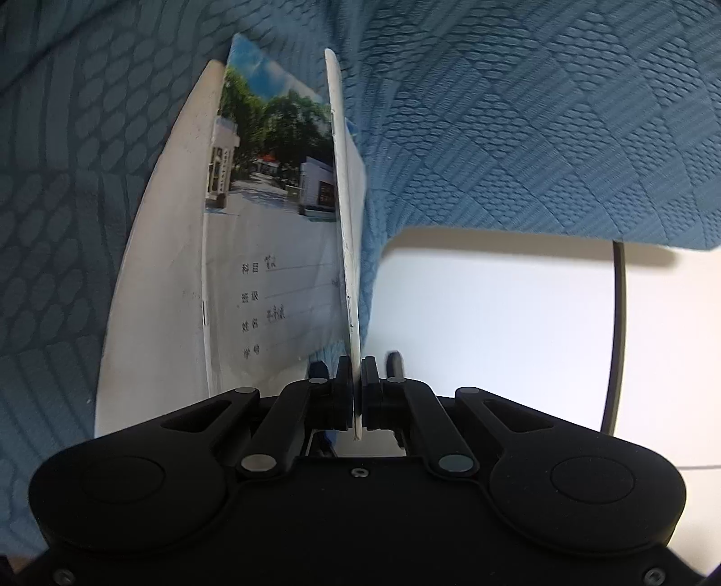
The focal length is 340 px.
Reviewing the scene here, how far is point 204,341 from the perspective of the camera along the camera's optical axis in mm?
125

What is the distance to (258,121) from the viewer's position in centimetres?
13.5

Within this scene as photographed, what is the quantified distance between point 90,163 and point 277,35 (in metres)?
0.113

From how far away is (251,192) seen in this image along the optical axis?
141mm

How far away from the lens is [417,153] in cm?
31.1

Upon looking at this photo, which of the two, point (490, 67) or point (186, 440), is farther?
point (490, 67)

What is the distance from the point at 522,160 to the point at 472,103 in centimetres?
7.9

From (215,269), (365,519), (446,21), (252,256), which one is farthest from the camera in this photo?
(446,21)

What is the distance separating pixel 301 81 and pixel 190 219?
104 mm

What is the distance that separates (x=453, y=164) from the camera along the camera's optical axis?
31.3cm

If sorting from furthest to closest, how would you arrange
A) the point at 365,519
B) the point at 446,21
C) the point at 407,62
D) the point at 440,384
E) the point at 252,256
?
1. the point at 440,384
2. the point at 407,62
3. the point at 446,21
4. the point at 252,256
5. the point at 365,519

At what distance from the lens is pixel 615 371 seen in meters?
0.341

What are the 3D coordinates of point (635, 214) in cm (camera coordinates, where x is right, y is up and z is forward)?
(31.7, 8.3, 28.4)

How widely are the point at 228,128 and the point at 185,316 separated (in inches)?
3.03

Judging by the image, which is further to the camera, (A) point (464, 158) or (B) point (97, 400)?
(A) point (464, 158)

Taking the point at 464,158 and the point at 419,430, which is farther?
the point at 464,158

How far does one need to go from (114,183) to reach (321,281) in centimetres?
14.9

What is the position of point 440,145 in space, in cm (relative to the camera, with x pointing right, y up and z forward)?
(7.6, 13.6, 29.8)

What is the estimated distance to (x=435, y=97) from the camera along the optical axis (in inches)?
9.93

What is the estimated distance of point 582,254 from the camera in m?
0.414

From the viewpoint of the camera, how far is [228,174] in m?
0.124

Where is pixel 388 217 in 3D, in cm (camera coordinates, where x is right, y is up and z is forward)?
(2.8, 7.2, 33.8)

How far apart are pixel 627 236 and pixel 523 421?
0.384 meters
